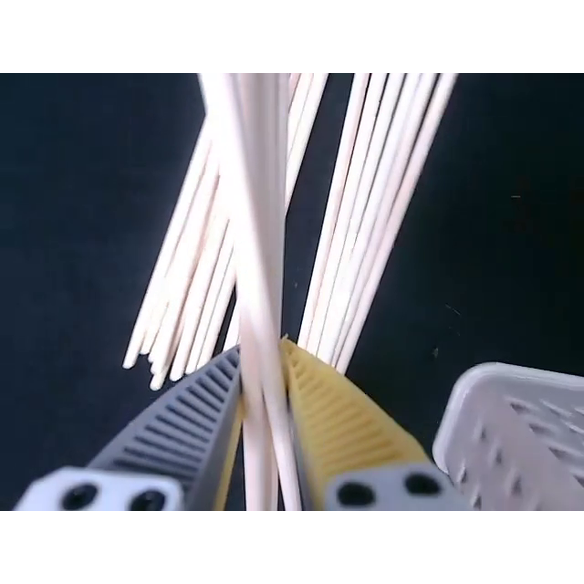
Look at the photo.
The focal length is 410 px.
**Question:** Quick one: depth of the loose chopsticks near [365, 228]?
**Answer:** ~18.4 cm

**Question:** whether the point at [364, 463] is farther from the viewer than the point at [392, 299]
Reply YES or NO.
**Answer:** NO

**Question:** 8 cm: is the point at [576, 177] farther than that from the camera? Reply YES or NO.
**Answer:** YES

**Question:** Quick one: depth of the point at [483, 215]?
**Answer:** ~18.4 cm

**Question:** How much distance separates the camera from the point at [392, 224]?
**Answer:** ~18.3 cm

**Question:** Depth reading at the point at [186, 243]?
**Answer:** ~18.8 cm

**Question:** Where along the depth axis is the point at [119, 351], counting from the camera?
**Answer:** ~21.2 cm

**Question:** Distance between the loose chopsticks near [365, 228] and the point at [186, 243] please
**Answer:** ~8.1 cm

